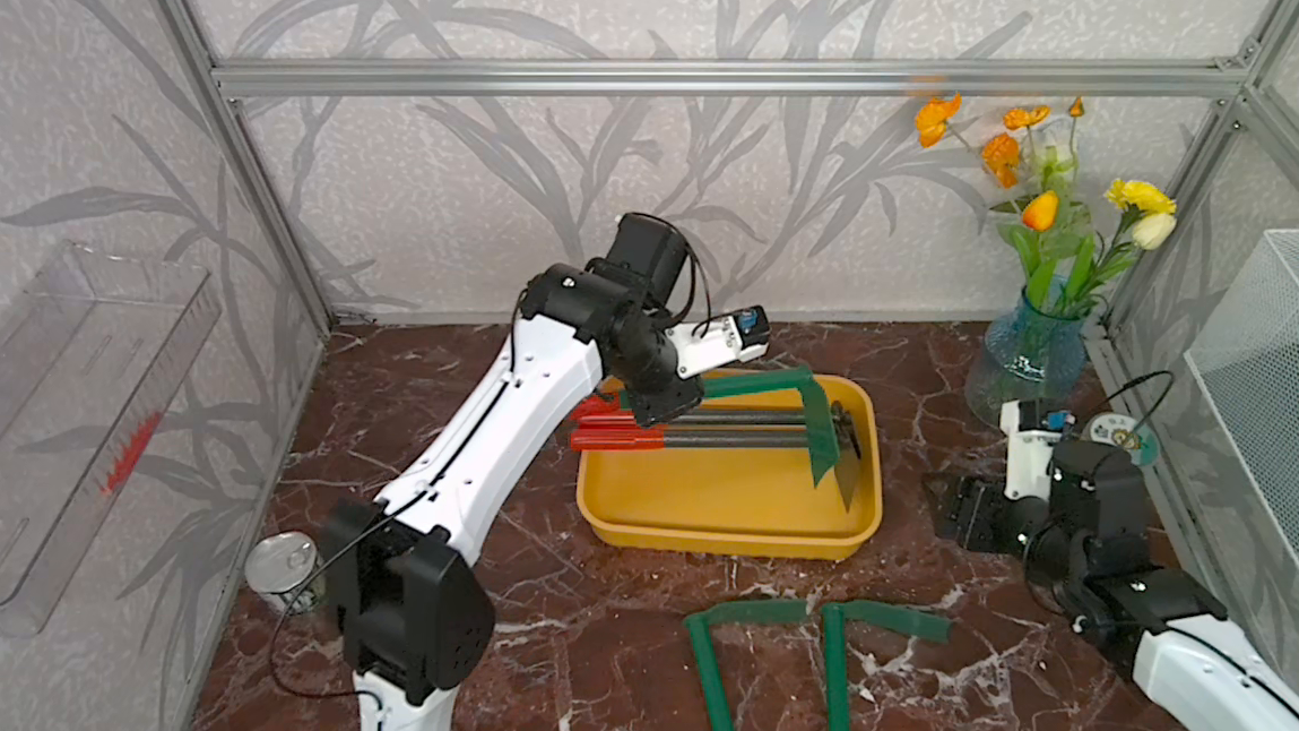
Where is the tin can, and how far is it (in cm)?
(285, 567), 91.9 cm
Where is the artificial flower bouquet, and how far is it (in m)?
(1066, 255), 0.958 m
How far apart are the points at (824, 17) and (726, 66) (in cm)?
12.2
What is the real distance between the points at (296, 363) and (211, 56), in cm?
44.3
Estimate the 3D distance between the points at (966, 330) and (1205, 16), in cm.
47.8
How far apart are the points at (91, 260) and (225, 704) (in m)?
0.469
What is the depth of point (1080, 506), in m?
0.640
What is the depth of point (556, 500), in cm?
103.9
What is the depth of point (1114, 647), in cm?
59.8
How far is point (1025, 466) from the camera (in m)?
0.750
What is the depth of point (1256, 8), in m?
0.918
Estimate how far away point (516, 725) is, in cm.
86.5
